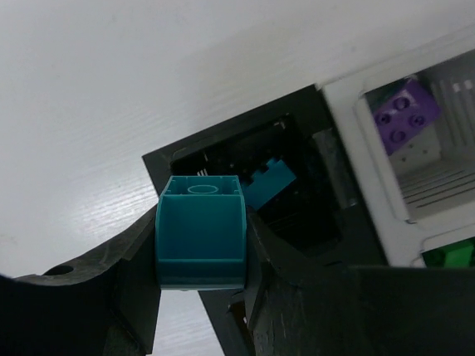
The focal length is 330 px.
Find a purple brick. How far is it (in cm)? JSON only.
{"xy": [411, 109], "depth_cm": 22.9}
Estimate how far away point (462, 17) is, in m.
0.274
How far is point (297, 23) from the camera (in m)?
0.294
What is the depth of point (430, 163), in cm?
26.4
